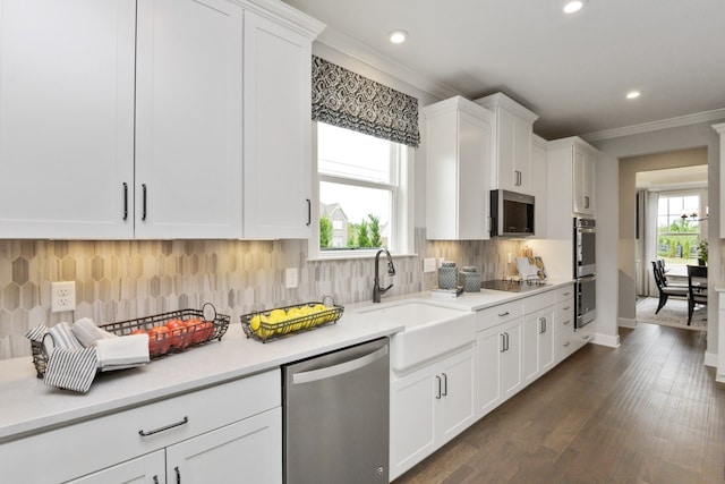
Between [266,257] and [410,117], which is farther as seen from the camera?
[410,117]

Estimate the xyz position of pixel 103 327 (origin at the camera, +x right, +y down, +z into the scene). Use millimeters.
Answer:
(-1058, 347, 1532)

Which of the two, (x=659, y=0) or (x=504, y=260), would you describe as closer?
(x=659, y=0)

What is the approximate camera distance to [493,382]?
272 centimetres

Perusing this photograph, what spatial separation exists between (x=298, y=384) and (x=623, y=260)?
20.6ft

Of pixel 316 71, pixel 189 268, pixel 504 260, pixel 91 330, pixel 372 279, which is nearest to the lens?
pixel 91 330

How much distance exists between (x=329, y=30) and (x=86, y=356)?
2.19 meters

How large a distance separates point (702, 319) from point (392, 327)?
676 cm

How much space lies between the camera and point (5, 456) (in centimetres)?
93

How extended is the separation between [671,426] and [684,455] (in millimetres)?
393

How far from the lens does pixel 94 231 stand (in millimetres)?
1305

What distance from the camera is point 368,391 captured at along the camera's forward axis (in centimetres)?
175

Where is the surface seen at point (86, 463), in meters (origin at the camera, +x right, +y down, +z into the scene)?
(-0.76, 0.61, 1.04)

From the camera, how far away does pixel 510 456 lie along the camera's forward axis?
7.50 feet

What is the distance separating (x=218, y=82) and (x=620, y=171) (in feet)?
20.0

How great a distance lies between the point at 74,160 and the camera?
126cm

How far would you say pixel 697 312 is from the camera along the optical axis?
21.4 ft

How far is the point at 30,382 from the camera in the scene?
1.19 m

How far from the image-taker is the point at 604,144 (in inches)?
188

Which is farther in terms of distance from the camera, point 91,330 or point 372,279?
point 372,279

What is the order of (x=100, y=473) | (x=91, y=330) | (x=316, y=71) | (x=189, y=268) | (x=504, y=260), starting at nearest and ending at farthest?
(x=100, y=473)
(x=91, y=330)
(x=189, y=268)
(x=316, y=71)
(x=504, y=260)

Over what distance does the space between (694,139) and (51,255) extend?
5670 mm

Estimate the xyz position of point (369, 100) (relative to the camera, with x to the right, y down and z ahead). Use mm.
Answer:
(53, -1011, 2676)
